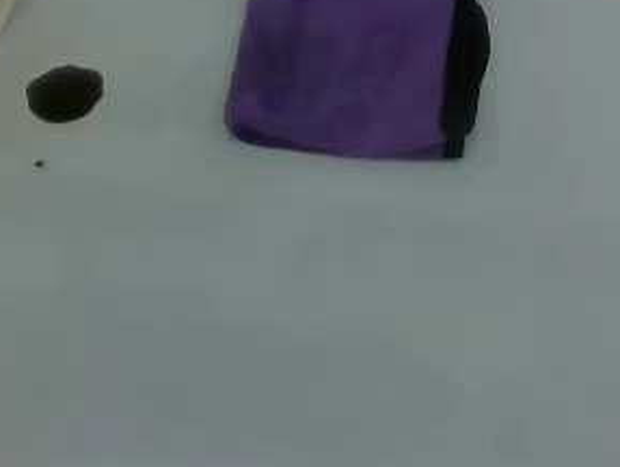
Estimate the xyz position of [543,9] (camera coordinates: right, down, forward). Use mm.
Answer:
(108, -104, 621)

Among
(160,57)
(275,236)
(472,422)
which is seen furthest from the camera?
(160,57)

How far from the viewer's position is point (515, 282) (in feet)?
1.780

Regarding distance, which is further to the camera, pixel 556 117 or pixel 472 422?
pixel 556 117

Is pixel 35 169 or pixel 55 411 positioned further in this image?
pixel 35 169

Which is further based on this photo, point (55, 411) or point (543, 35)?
point (543, 35)

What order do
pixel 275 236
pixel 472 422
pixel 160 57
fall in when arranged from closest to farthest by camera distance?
pixel 472 422 < pixel 275 236 < pixel 160 57

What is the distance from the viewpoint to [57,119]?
597 millimetres

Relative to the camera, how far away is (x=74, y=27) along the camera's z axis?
24.71 inches

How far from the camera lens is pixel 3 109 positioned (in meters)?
0.602

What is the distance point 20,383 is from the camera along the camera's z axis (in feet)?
1.722

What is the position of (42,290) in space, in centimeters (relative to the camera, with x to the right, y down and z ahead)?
(-11.3, 2.4, 54.8)

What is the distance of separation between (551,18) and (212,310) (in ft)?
0.706

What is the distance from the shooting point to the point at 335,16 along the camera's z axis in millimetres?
612

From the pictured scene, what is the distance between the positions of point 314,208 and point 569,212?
0.107m

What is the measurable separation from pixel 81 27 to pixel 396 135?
16.5cm

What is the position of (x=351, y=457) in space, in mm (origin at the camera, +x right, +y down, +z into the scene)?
(16, 86, 503)

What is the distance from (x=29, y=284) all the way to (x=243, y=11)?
17.3 centimetres

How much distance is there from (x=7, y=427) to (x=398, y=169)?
0.653 ft

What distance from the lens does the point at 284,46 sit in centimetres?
60.4

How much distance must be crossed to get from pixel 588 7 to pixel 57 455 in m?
0.318

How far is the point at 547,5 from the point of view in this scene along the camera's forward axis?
2.042 ft

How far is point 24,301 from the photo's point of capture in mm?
546
